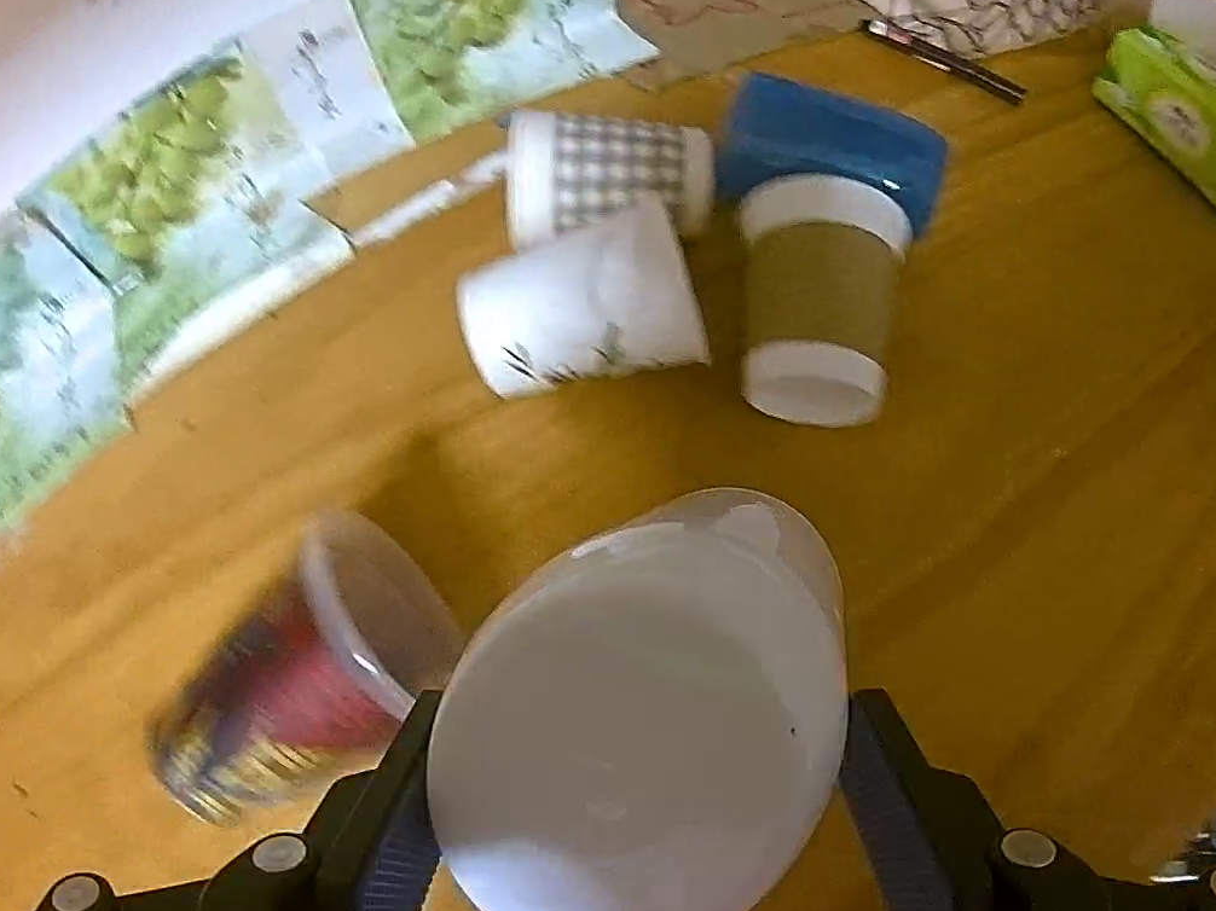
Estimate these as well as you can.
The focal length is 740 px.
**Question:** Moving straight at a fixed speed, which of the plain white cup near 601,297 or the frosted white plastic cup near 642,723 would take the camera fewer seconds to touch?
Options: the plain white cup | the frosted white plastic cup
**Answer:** the frosted white plastic cup

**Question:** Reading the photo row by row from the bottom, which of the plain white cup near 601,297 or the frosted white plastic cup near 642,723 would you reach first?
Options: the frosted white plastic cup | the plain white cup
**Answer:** the frosted white plastic cup

